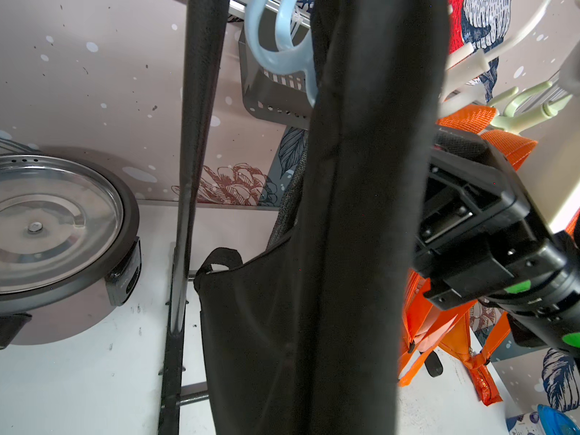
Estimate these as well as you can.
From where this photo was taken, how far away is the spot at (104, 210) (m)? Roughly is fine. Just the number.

0.34

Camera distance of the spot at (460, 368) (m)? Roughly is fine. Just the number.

0.63

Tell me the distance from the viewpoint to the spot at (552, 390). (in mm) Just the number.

603

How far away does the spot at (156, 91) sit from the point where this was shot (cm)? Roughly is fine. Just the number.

42

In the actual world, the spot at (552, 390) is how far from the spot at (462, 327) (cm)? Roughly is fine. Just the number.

37

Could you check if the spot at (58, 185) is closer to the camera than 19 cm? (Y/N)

N

